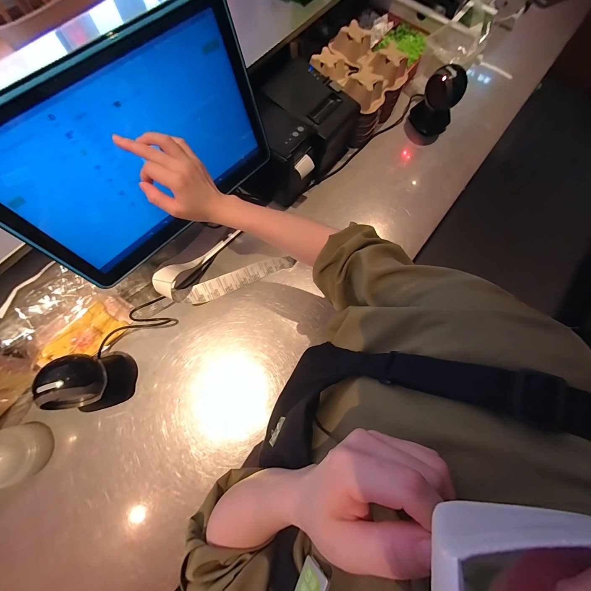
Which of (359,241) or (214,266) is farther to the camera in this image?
(214,266)

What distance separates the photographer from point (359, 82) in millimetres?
578

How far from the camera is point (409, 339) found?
23.9 centimetres

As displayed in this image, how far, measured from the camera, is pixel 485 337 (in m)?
0.185

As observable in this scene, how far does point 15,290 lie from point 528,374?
2.115 feet

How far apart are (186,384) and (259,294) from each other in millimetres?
234

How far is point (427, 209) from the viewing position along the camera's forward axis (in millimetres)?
649

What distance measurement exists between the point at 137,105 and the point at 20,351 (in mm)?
455

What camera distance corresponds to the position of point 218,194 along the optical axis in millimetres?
371

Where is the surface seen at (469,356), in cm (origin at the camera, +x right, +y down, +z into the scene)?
(12.6, 4.4, 18.8)

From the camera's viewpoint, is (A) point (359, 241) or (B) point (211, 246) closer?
(A) point (359, 241)

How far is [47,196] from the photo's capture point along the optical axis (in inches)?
12.45

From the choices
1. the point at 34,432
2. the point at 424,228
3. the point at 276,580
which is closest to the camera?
the point at 276,580

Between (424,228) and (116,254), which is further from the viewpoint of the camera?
(424,228)

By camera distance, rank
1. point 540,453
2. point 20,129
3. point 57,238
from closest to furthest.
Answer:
1. point 540,453
2. point 20,129
3. point 57,238

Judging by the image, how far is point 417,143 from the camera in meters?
0.732

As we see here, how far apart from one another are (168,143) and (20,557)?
691mm

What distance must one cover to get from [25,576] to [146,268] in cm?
54.2

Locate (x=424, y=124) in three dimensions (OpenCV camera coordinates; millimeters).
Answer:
(351, -464, 707)

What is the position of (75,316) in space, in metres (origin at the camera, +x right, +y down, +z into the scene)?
(-0.408, 0.038, 0.481)

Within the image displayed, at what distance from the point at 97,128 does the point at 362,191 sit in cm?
55.9

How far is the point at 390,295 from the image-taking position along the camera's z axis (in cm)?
27.3

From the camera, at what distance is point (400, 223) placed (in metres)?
0.649
